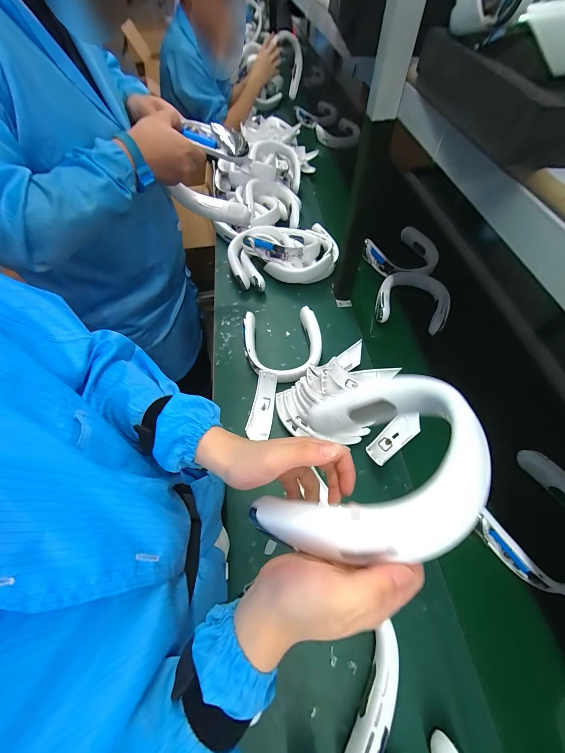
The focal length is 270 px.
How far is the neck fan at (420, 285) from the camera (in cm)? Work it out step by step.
Edge pixels: (377, 293), (450, 309)
Actual span ≈ 20.6 cm
Span in the image = √((450 - 377)² + (309 - 293)²) = 75 px
Distance from the camera = focal length · actual span / span in the image = 270 · 20.6 / 75 = 74.2 cm
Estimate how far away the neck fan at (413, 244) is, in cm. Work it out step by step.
Edge pixels: (363, 253), (438, 253)
Actual span ≈ 23.4 cm
Span in the image = 438 - 363 = 75 px
Distance from the camera = focal length · actual span / span in the image = 270 · 23.4 / 75 = 84.2 cm
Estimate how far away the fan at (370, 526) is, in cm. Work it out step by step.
Edge pixels: (253, 503), (487, 502)
Actual span ≈ 22.3 cm
Span in the image = √((487 - 253)² + (503 - 502)²) = 234 px
Distance from the camera = focal length · actual span / span in the image = 270 · 22.3 / 234 = 25.7 cm
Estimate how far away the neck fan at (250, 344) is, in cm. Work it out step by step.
Edge pixels: (244, 344), (322, 344)
Actual span ≈ 19.1 cm
Span in the image = 322 - 244 = 78 px
Distance from the camera = focal length · actual span / span in the image = 270 · 19.1 / 78 = 66.1 cm
